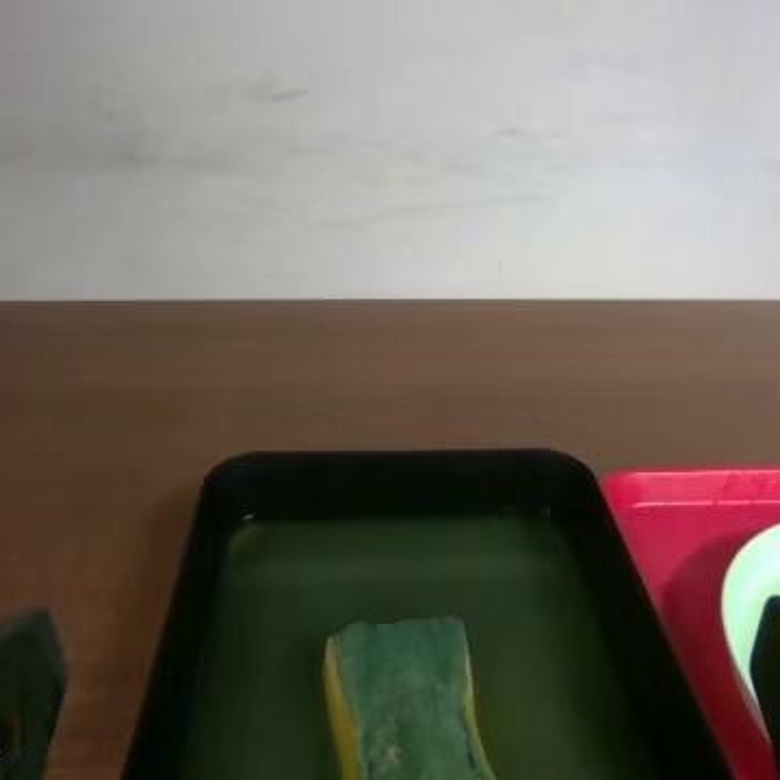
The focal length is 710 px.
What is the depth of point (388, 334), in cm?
56.9
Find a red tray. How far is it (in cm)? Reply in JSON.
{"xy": [687, 512], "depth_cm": 38.4}
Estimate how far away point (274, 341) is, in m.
0.550
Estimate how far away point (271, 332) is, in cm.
56.6
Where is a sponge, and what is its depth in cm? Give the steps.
Pixel: (399, 690)
Edge pixels: (330, 709), (471, 698)
Apparent size = √((471 − 330)² + (709 − 698)²) = 141 px
Real size ≈ 5.1 cm
Distance = focal length × real size / apparent size = 710 × 5.1 / 141 = 25.7 cm
